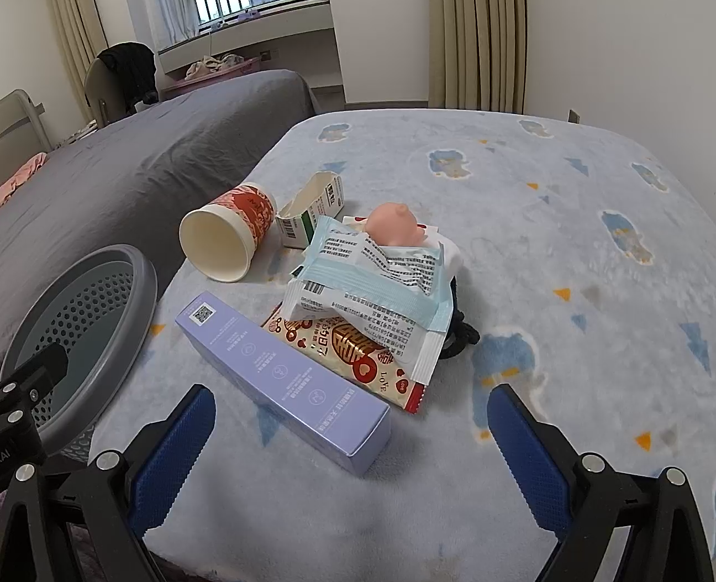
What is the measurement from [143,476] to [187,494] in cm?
14.3

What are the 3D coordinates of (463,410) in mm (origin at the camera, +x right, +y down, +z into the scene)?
(64, 71, 188)

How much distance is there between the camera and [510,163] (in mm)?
391

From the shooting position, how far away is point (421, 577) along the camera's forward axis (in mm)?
124

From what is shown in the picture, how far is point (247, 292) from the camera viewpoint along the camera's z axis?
27.8 centimetres

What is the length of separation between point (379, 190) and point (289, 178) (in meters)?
0.13

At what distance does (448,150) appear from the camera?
16.88 inches

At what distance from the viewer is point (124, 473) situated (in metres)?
0.06

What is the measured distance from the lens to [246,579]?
0.416ft

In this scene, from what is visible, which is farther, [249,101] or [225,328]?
[249,101]

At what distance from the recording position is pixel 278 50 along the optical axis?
2.08 meters

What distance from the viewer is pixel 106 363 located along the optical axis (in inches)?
8.26

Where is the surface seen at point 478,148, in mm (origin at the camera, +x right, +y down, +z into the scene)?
(168, -199, 424)

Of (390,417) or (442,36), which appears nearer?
(390,417)

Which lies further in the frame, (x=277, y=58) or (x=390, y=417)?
(x=277, y=58)

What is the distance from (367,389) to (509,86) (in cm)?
189.0

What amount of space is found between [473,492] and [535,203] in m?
0.30

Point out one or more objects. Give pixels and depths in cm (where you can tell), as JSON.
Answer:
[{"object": "small carton", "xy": [314, 208]}, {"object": "long purple box", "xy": [284, 384], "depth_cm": 16.5}, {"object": "blue patterned table cover", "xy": [599, 313], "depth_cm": 22.0}, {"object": "pale blue wrapper", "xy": [372, 285], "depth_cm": 18.1}, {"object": "red snack packet", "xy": [350, 354], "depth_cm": 20.0}, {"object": "pink toy", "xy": [394, 224], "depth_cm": 19.5}]
